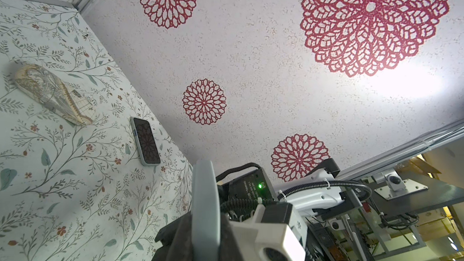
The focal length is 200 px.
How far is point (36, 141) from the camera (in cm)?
35.6
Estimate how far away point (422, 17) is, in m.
0.563
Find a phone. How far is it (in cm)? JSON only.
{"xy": [149, 154], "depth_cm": 56.7}
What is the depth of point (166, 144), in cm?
67.8
